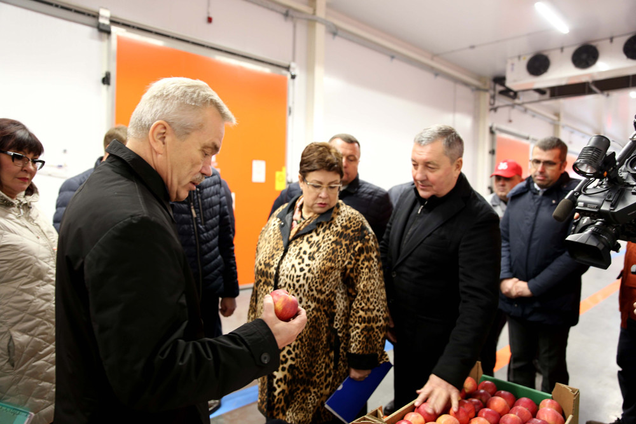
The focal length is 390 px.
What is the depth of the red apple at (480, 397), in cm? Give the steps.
Edges: (472, 393), (487, 402)
Actual span ≈ 6.3 cm
Span in the image = √((487 − 472)² + (402 − 393)²) = 17 px
Distance from the camera = focal length × actual span ÷ span in the image = 390 × 6.3 ÷ 17 = 144.5 cm
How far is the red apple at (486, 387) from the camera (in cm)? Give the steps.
Edges: (479, 383), (496, 391)
Actual span ≈ 7.2 cm
Span in the image = √((496 − 479)² + (391 − 383)²) = 19 px
Distance from the camera = focal length × actual span ÷ span in the image = 390 × 7.2 ÷ 19 = 147.8 cm
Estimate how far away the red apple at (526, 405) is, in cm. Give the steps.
Edges: (516, 400), (537, 411)
Actual span ≈ 8.5 cm
Span in the image = √((537 − 516)² + (411 − 400)²) = 24 px
Distance from the camera = focal length × actual span ÷ span in the image = 390 × 8.5 ÷ 24 = 138.1 cm
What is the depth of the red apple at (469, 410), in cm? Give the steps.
Edges: (460, 399), (474, 416)
Actual span ≈ 7.5 cm
Span in the image = √((474 − 460)² + (416 − 399)²) = 22 px
Distance from the camera = focal length × actual span ÷ span in the image = 390 × 7.5 ÷ 22 = 133.0 cm
